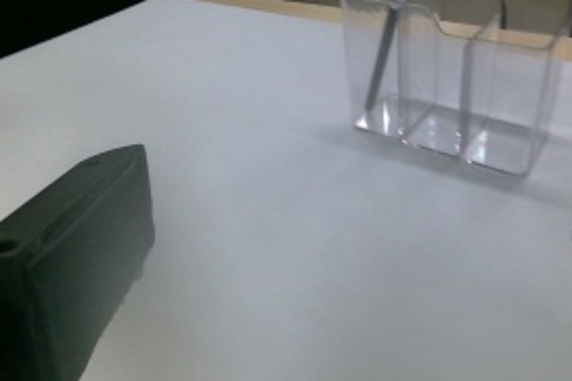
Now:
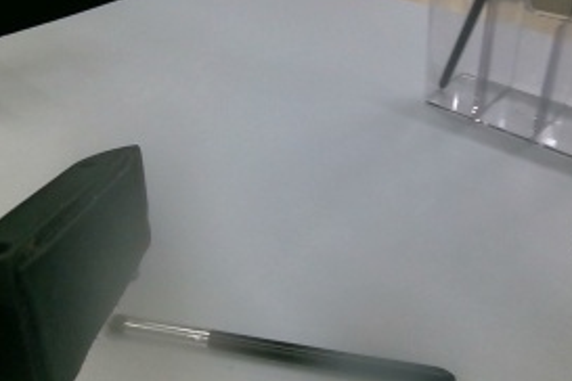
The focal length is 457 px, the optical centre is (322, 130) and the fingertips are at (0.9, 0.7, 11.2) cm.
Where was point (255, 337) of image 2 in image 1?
out of view
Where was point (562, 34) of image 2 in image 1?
[471, 51]
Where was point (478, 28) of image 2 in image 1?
[394, 50]
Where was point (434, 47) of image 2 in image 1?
[354, 71]
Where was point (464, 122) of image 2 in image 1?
[390, 144]
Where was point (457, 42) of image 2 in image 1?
[376, 65]
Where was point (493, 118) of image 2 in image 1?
[421, 136]
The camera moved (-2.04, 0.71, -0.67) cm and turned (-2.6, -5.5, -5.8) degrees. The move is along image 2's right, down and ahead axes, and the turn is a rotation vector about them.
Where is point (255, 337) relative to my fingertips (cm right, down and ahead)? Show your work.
In image 1: out of view, so can't triangulate
Depth by eye: about 19.8 cm
Right of the camera = (x - centre x) * depth / focal length = (255 - 322) * 19.8 / 457 = -2.9 cm
Down from the camera = (y - centre y) * depth / focal length = (337 - 130) * 19.8 / 457 = 9.0 cm
Offset = (right, down, depth) - fingertips = (-2.9, 9.0, 19.8) - (0.9, 0.7, 11.2) = (-3.8, 8.3, 8.6) cm
Is that point where the fingertips would close? no
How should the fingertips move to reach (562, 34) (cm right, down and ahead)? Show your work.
In image 1: (471, 51)
Lens distortion: small
Without the rotation = (471, 51) rotated by (2.6, 5.5, 5.8) degrees = (531, 45)
Parallax in x = 531 - 562 = -31 px
Pixels from centre = 531 - 322 = 209 px
Depth = (focal length * move right - pixels from centre * move ahead) / parallax = (457 * (-2.04) - 209 * (-0.67)) / (-31) = (-932.28 - (-140.03)) / (-31) = -792.25 / (-31) = 25.6 cm
Right of the camera = (x - centre x) * depth / focal length = (562 - 322) * 25.6 / 457 = 13.4 cm
Down from the camera = (y - centre y) * depth / focal length = (34 - 130) * 25.6 / 457 = -5.4 cm
Offset = (right, down, depth) - fingertips = (13.4, -5.4, 25.6) - (0.9, 0.7, 11.2) = (12.5, -6.1, 14.4) cm
Is that point where the fingertips would close? no
